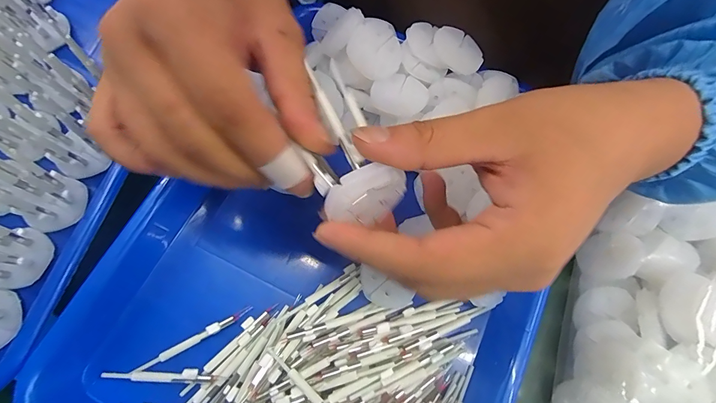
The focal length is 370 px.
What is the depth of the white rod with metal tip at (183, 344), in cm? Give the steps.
Edges: (131, 374), (251, 306)
Actual span: about 8.4 cm
Span in the image = sqrt((251 - 131)^2 + (374 - 306)^2) = 138 px
Distance = focal length * actual span / span in the image = 370 * 8.4 / 138 = 22.5 cm
